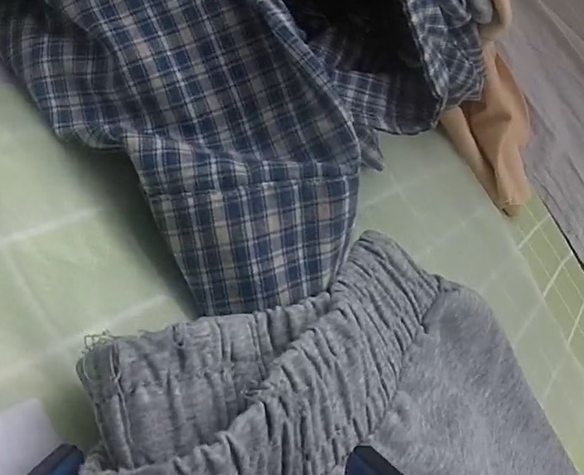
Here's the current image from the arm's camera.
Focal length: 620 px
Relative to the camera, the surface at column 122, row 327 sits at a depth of 186 mm.
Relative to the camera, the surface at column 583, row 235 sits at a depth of 516 mm.
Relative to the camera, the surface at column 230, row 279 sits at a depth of 209 mm.
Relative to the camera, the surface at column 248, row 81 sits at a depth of 216 mm.
